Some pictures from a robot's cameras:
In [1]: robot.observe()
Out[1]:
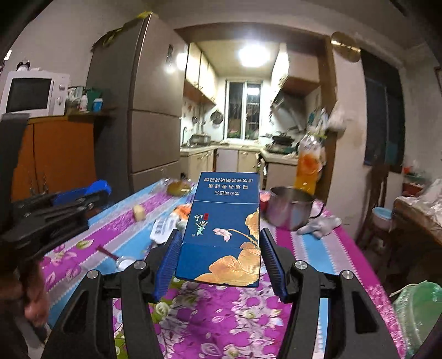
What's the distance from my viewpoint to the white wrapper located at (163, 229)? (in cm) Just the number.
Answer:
29.8
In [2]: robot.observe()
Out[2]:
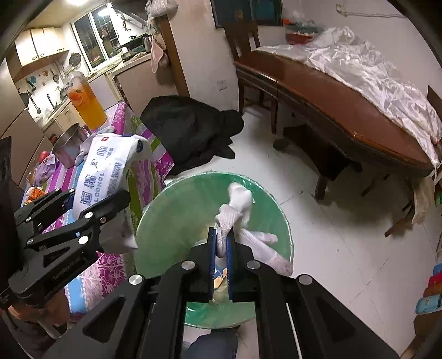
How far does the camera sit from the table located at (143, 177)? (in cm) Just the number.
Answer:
53.7
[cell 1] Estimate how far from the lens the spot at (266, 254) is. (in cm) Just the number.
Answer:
9.8
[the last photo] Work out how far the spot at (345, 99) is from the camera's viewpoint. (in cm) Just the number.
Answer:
35.3
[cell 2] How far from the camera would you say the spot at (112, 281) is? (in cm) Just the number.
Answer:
21.2
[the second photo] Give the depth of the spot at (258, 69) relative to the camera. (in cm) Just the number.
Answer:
50.7
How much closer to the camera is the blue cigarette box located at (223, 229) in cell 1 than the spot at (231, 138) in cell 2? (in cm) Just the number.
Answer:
128.8
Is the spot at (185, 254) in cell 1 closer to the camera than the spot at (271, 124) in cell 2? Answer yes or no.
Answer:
yes
